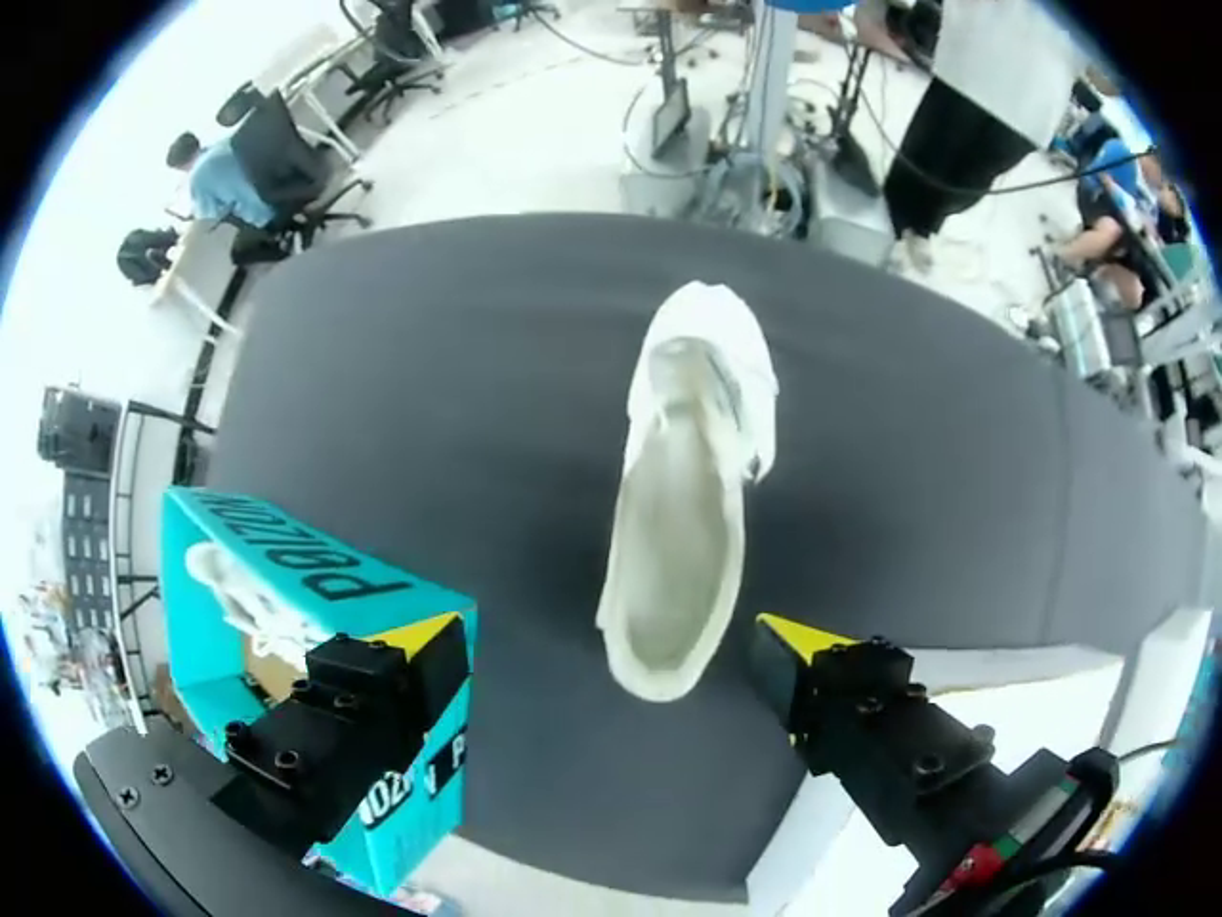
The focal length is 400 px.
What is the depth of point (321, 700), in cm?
5.5
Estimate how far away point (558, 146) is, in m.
1.32
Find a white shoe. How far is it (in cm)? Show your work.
Location: (690, 480)
Opposite edges: (618, 483), (743, 501)
Size in the image = sqrt((743 - 618)^2 + (501 - 483)^2) = 126 px
Real size: about 6.7 cm
Depth = focal length * real size / size in the image = 400 * 6.7 / 126 = 21.3 cm
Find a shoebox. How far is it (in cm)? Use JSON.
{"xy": [287, 595], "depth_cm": 18.5}
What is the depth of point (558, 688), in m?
0.30
